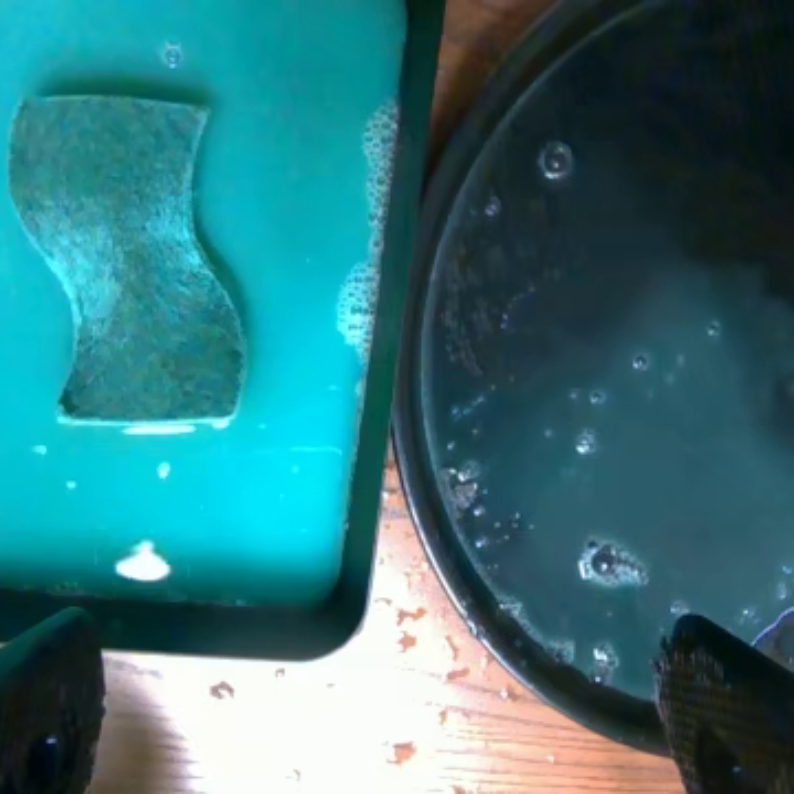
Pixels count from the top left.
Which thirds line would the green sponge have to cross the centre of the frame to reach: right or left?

Right

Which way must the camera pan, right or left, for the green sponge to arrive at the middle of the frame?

Left

